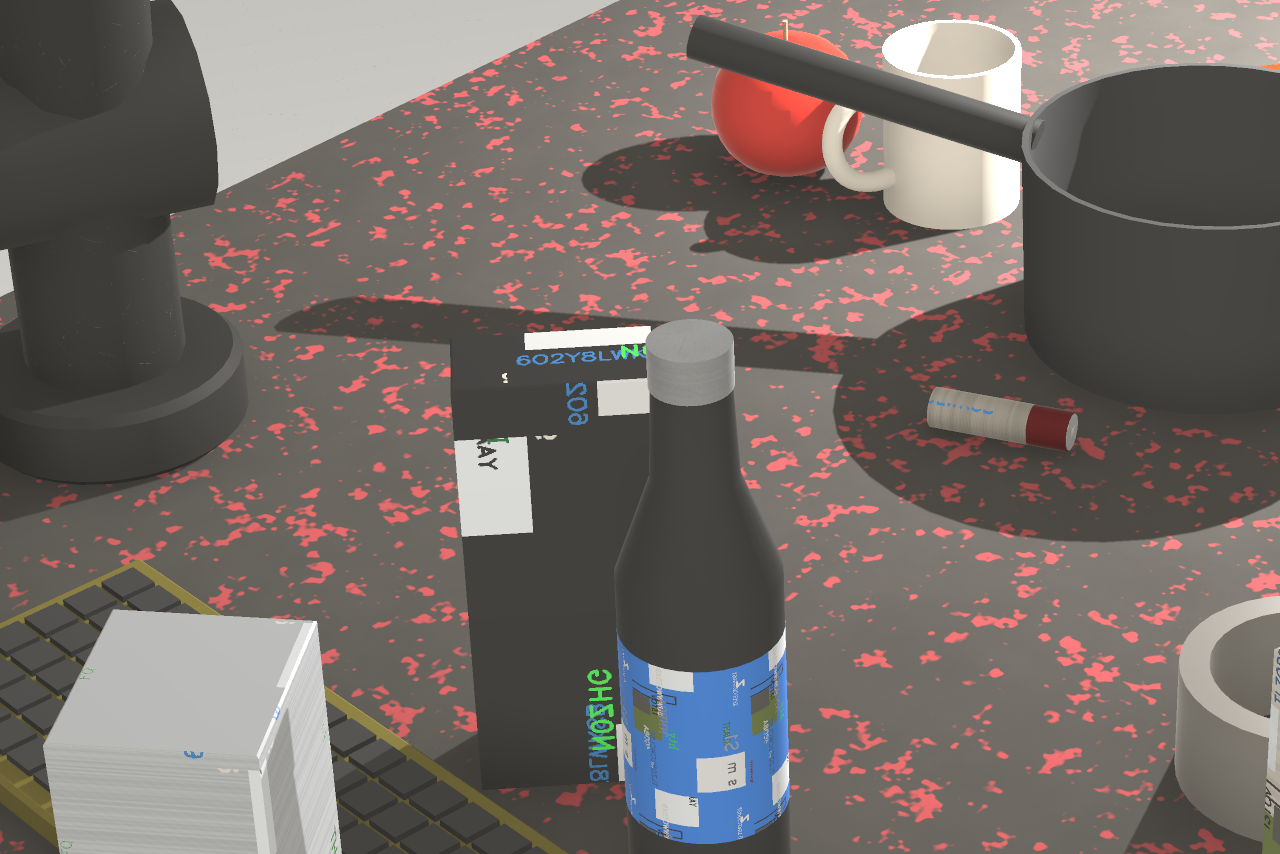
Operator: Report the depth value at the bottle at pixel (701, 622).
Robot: Estimated at 1.23 m.
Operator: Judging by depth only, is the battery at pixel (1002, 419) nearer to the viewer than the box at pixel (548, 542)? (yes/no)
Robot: No
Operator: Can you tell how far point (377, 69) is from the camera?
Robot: The camera is 4.13 m from point (377, 69).
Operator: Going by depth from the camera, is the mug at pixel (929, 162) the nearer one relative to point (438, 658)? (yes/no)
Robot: No
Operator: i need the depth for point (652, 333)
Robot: It's about 1.22 m away.
